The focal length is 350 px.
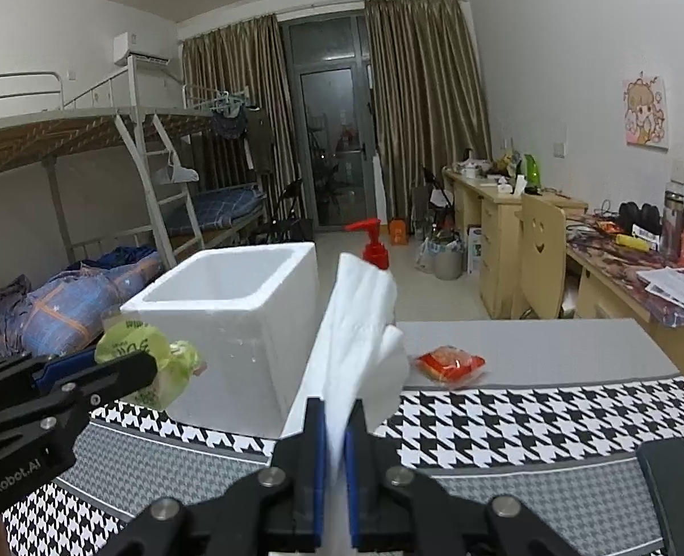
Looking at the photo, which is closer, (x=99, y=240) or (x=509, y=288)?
(x=509, y=288)

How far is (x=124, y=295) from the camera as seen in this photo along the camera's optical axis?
4.938 ft

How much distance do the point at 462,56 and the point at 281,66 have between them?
1.94 m

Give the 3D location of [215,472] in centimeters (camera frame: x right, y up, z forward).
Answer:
(-12.8, -19.2, 29.4)

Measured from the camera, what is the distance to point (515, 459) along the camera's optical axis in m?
0.27

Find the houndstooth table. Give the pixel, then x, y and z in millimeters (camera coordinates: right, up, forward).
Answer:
(530, 427), at (204, -153, 307)

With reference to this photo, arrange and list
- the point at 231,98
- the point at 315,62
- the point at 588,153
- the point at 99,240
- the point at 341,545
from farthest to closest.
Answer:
the point at 315,62
the point at 231,98
the point at 99,240
the point at 588,153
the point at 341,545

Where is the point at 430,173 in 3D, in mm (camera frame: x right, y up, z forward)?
(807, 975, 3041)

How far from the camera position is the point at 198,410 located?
0.34m

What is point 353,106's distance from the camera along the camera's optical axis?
140.60 inches

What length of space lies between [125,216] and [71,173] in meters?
0.73

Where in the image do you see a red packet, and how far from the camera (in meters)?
[451, 363], 0.396 meters

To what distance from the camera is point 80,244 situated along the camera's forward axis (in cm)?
202.5

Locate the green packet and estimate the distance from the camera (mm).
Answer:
(176, 363), 157 mm

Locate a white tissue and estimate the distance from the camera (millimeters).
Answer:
(355,340), 124 millimeters

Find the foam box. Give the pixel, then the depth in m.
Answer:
(240,335), 0.285 m

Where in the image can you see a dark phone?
[678,501]

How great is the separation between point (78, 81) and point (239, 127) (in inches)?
62.22

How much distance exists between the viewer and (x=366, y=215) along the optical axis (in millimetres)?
4017

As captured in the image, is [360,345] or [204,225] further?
[204,225]

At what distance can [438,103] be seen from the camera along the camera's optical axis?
3278mm

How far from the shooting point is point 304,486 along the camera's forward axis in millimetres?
71

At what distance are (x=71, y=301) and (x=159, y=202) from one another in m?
0.81
